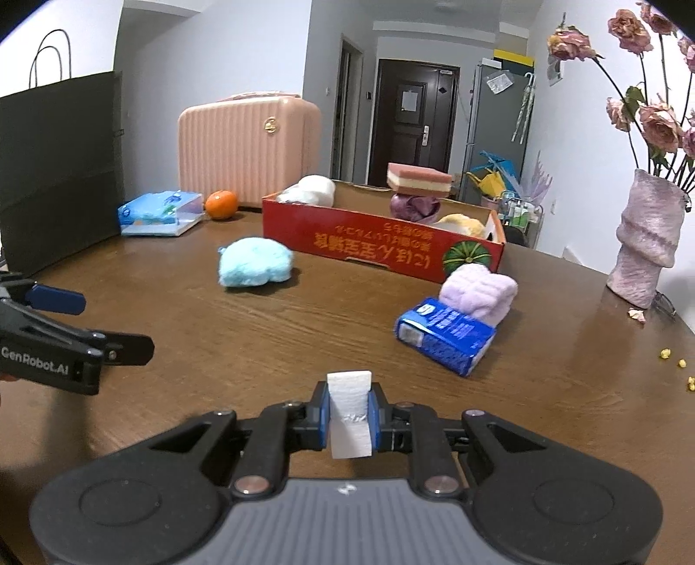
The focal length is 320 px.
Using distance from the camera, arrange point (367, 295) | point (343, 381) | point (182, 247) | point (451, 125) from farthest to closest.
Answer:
point (451, 125) > point (182, 247) > point (367, 295) > point (343, 381)

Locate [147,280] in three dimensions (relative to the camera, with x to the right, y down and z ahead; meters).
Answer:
(-0.253, -0.041, 0.349)

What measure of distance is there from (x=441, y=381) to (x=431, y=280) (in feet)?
0.59

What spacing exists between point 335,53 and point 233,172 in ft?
10.36

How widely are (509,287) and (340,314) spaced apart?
0.17m

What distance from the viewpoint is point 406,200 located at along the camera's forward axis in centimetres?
40.3

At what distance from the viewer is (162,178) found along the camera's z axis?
10.419ft

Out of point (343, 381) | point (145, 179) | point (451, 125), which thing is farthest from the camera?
point (451, 125)

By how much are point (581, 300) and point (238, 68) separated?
3309 millimetres

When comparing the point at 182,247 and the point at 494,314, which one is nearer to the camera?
the point at 494,314

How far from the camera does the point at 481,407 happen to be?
22.4 centimetres

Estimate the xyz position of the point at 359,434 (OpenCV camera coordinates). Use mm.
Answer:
(5, 54, 136)

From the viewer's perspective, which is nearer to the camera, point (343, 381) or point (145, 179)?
point (343, 381)

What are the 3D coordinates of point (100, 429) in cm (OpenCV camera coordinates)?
(-17.4, 8.2, 16.7)

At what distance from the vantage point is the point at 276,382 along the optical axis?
0.23 m

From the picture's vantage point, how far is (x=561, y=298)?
0.40 metres

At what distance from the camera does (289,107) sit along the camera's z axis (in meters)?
0.49

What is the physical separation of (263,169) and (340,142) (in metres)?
3.49

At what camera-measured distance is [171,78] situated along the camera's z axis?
247.2cm

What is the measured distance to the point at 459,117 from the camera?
380.1 centimetres

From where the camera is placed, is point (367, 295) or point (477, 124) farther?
point (477, 124)

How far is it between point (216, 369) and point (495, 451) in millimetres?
220

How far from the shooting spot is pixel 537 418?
0.21 metres
